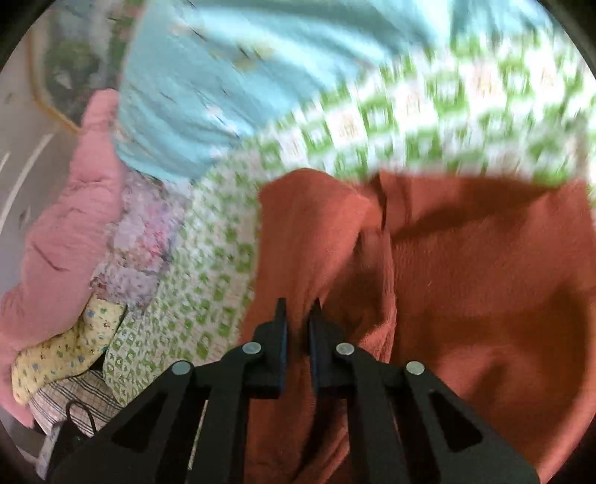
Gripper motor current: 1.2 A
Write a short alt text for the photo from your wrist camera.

A dark two-fingered gripper reaches toward a piece of cloth on a patterned sheet, with other fabrics around it.

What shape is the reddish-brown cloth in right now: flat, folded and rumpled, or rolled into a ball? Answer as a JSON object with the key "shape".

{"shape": "folded and rumpled"}

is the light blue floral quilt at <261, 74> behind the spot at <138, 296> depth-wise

Nope.

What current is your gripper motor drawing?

1.2 A

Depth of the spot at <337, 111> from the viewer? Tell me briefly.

About 22.8 centimetres.

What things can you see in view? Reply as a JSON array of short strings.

["black gripper fingers", "reddish-brown cloth", "green and white patterned sheet", "light blue fabric", "pink fabric", "yellow patterned fabric", "framed picture"]

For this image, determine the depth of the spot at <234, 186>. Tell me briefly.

I'd say 36.9 centimetres.

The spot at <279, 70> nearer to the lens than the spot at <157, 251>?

Yep.

